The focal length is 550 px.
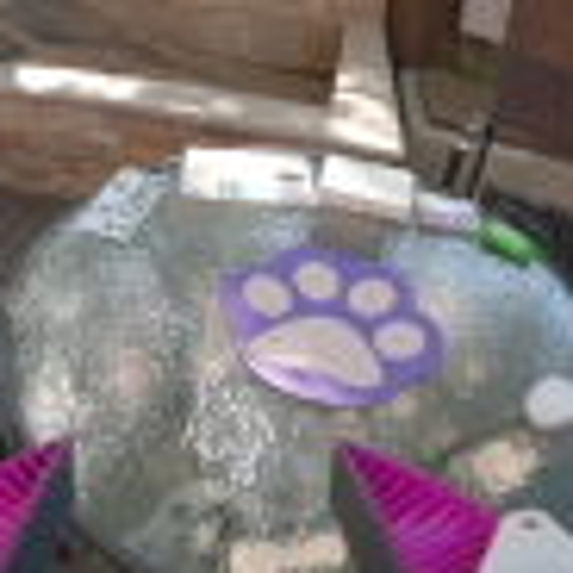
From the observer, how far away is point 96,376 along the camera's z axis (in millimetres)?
530

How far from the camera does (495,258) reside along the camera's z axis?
805 mm

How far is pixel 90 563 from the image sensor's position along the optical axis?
102.2cm

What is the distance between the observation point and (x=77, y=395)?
507 mm

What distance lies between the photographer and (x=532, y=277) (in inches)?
30.95

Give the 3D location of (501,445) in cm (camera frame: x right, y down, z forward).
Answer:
(23.8, 17.3, 54.3)

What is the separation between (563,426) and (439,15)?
3324 millimetres

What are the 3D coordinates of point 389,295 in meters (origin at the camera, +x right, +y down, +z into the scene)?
(0.134, 0.013, 0.699)

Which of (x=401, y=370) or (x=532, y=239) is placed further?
(x=532, y=239)

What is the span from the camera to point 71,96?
5.608 ft

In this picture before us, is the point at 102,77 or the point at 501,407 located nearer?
the point at 501,407

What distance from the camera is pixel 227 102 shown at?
1.78m

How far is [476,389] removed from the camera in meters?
0.60

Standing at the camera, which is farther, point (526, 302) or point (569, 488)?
point (526, 302)

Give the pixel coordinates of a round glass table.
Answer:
[127,426]

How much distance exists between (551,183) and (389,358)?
2.33 metres

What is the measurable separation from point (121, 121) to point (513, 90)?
51.99 inches

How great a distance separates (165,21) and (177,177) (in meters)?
2.94
